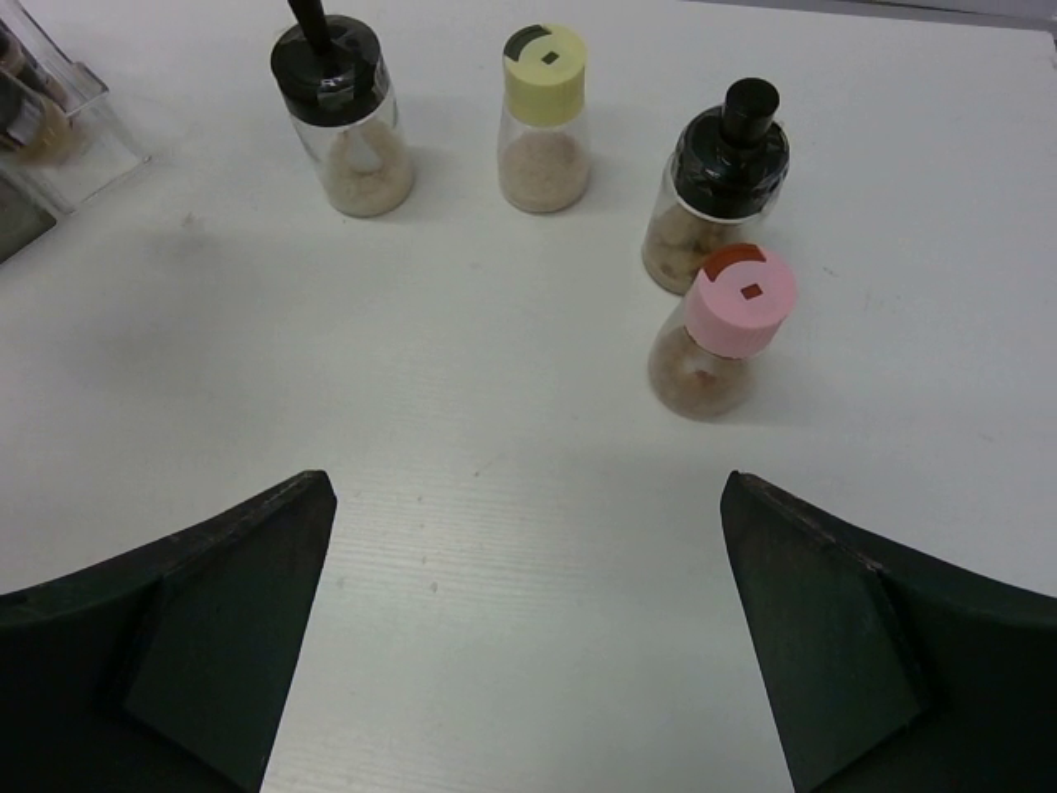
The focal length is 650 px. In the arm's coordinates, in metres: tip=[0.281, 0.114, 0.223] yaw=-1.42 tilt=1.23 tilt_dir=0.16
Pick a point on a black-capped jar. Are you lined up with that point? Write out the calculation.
Black-capped jar: at (729, 164)
Going straight down, the gripper lands at: (535, 580)
Error right in the image: about 0.099 m
Error up in the image: about 0.189 m
Image right, in the arm's axes = (cos(yaw), sin(yaw)) = (cos(-1.42), sin(-1.42)) = (0.150, -0.989)
Image up, in the arm's axes = (-sin(yaw), cos(yaw)) = (0.989, 0.150)
Move = error right * image right + error up * image up = 0.099 * (0.150, -0.989) + 0.189 * (0.989, 0.150) = (0.202, -0.070) m
New position = tip + move = (0.281, 0.114) + (0.202, -0.070) = (0.483, 0.044) m
Length of the move = sqrt(0.202^2 + (-0.070)^2) = 0.214 m
Lined up (within 0.02 m)? 0.214 >= 0.02, so no
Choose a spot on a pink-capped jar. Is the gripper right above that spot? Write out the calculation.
Pink-capped jar: at (739, 301)
Going straight down, the gripper lands at: (535, 580)
Error right in the image: about 0.095 m
Error up in the image: about 0.114 m
Image right, in the arm's axes = (cos(yaw), sin(yaw)) = (cos(-1.42), sin(-1.42)) = (0.150, -0.989)
Image up, in the arm's axes = (-sin(yaw), cos(yaw)) = (0.989, 0.150)
Move = error right * image right + error up * image up = 0.095 * (0.150, -0.989) + 0.114 * (0.989, 0.150) = (0.127, -0.077) m
New position = tip + move = (0.281, 0.114) + (0.127, -0.077) = (0.408, 0.037) m
Length of the move = sqrt(0.127^2 + (-0.077)^2) = 0.149 m
Lined up (within 0.02 m)? 0.149 >= 0.02, so no
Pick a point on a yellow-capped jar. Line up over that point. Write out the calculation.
Yellow-capped jar: at (545, 152)
Going straight down, the gripper lands at: (535, 580)
Error right in the image: about 0.008 m
Error up in the image: about 0.246 m
Image right, in the arm's axes = (cos(yaw), sin(yaw)) = (cos(-1.42), sin(-1.42)) = (0.150, -0.989)
Image up, in the arm's axes = (-sin(yaw), cos(yaw)) = (0.989, 0.150)
Move = error right * image right + error up * image up = 0.008 * (0.150, -0.989) + 0.246 * (0.989, 0.150) = (0.244, 0.029) m
New position = tip + move = (0.281, 0.114) + (0.244, 0.029) = (0.525, 0.143) m
Length of the move = sqrt(0.244^2 + 0.029^2) = 0.246 m
Lined up already (within 0.02 m)? 0.246 >= 0.02, so no
